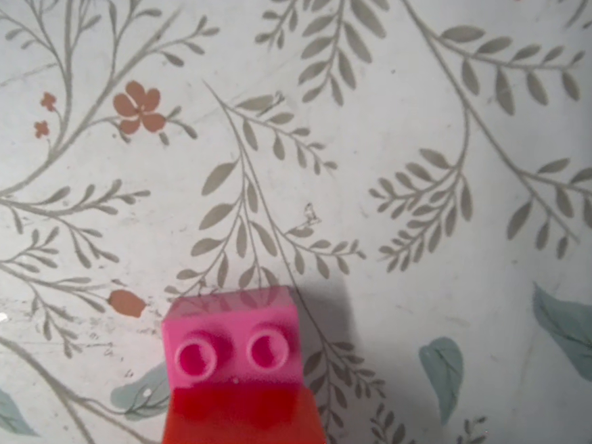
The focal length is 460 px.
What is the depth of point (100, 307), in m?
0.12
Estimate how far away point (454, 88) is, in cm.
11.7
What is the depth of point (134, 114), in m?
0.12
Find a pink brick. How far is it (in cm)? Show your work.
Pixel: (229, 334)
Edge pixels: (164, 345), (298, 335)
Span in pixels = sqrt((298 - 164)^2 + (345 - 335)^2) = 134 px
Real span ≈ 3.1 cm
Distance = focal length * real span / span in pixels = 460 * 3.1 / 134 = 10.6 cm
